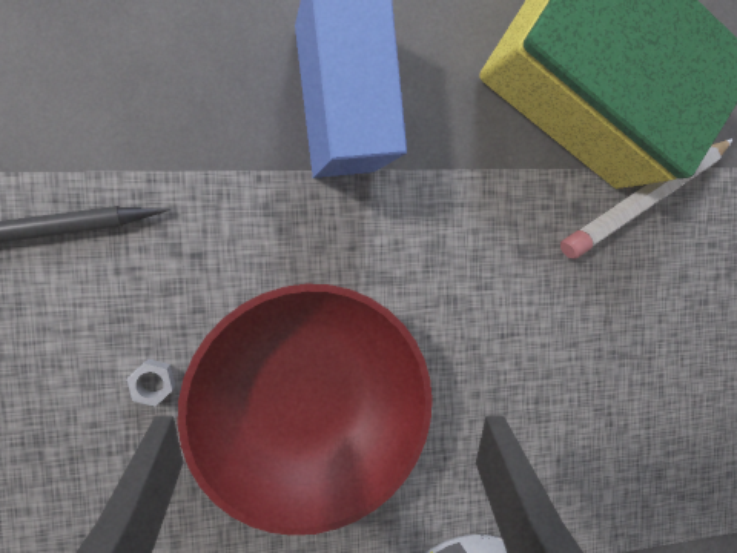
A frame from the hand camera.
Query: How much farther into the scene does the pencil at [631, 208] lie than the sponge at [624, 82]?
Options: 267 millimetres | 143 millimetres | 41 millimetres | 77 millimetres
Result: 41 millimetres
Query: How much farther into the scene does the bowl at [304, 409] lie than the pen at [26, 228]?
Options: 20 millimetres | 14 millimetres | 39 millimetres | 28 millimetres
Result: 39 millimetres
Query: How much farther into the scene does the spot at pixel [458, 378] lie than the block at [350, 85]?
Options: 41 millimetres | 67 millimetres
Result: 67 millimetres
